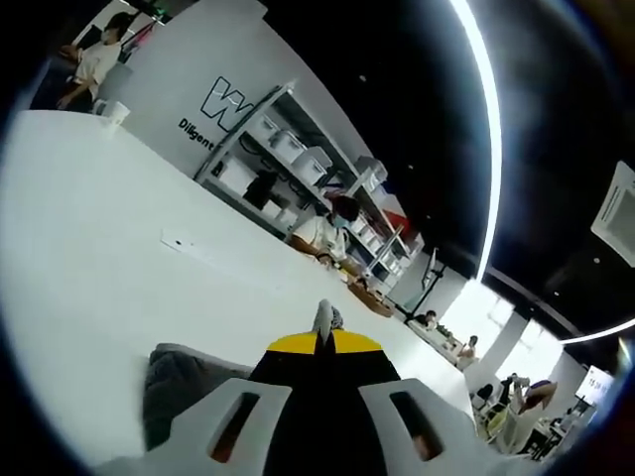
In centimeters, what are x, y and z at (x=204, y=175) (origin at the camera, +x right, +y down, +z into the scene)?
(-108.5, -58.2, 169.5)

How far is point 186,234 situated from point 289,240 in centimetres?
137.7

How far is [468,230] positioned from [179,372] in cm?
434.9

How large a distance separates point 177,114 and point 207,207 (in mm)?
2040

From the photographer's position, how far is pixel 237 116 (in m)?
2.027

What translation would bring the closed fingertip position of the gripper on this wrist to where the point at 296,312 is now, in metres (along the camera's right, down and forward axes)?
(-0.044, 0.094, 0.258)

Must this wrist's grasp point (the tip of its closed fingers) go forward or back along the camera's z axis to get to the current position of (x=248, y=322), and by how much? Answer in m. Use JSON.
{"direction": "forward", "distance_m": 0.117}

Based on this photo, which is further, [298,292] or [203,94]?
[203,94]

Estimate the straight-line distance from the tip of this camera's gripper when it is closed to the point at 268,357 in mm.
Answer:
55

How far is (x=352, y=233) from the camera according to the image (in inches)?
123.11

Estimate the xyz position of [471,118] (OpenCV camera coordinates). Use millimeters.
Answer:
(1570, -1233, 1491)

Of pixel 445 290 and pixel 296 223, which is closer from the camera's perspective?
pixel 296 223

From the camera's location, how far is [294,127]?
2374 millimetres

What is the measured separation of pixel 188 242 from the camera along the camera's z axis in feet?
0.974

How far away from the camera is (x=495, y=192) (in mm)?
1715

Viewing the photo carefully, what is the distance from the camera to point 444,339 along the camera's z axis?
2593mm

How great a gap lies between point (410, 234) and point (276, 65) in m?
4.265

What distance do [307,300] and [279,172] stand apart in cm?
241.6

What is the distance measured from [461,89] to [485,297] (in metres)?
4.880

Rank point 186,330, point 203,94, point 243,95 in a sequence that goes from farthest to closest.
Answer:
point 243,95, point 203,94, point 186,330

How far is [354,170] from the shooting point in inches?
100.42

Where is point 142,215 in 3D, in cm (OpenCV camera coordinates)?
(-26.8, -3.2, 23.0)

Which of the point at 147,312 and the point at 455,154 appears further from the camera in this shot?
the point at 455,154

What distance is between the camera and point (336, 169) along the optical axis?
296.4cm

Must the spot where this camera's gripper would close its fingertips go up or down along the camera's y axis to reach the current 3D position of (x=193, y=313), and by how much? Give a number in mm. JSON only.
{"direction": "down", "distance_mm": 29}

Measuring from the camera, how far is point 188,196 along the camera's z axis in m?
0.490

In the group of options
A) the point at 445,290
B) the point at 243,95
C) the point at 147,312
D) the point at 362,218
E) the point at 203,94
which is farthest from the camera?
the point at 445,290
